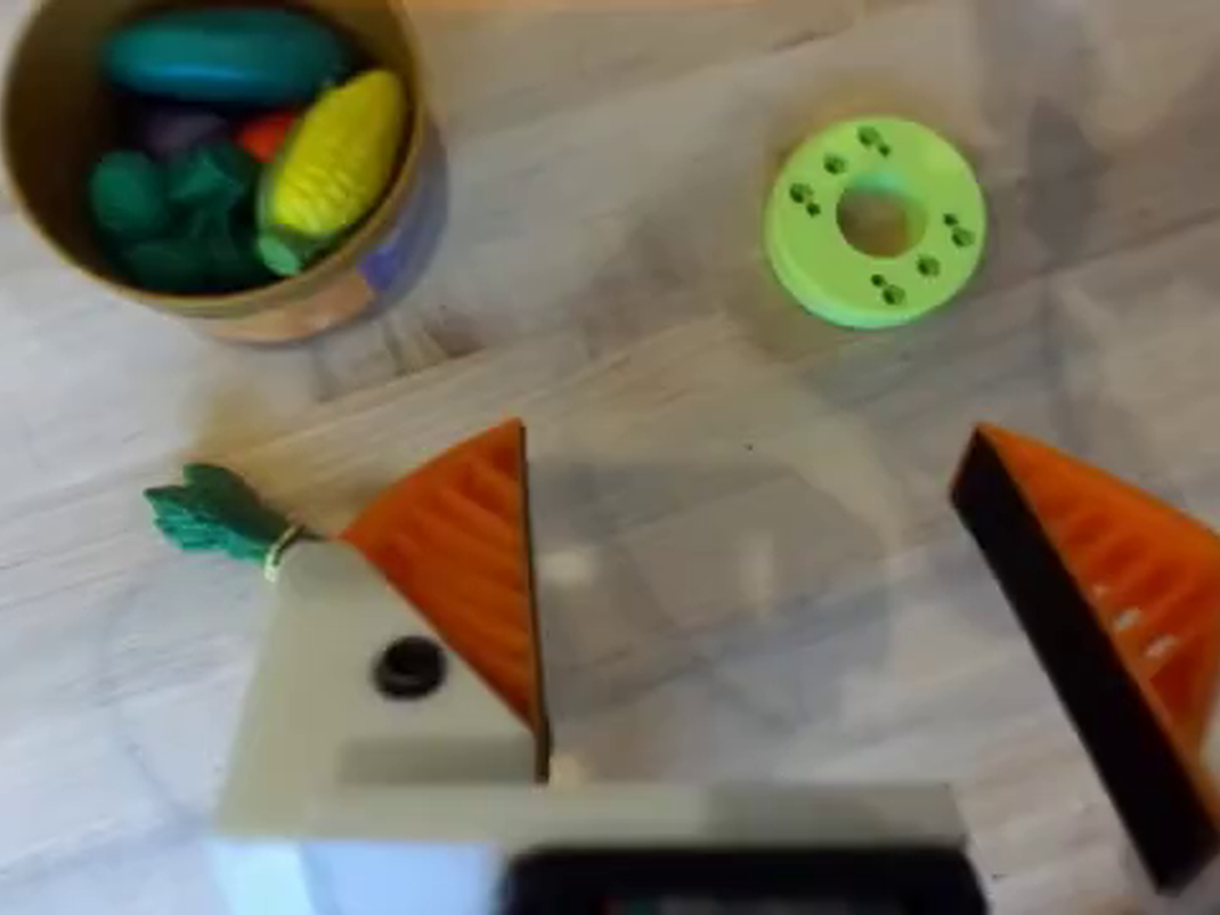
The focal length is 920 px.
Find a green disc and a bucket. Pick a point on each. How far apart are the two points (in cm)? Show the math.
Green disc: pixel (880, 161), depth: about 41.3 cm
Bucket: pixel (57, 102), depth: about 35.3 cm
Difference across the image: about 33.8 cm
Depth difference = 41.3 - 35.3 = 6.0 cm
Total distance = sqrt(difference across the image^2 + depth difference^2) = sqrt(33.8^2 + 6.0^2) = 34.3 cm
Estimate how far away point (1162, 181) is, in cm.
42.9
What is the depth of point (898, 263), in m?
0.402
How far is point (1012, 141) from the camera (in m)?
0.433
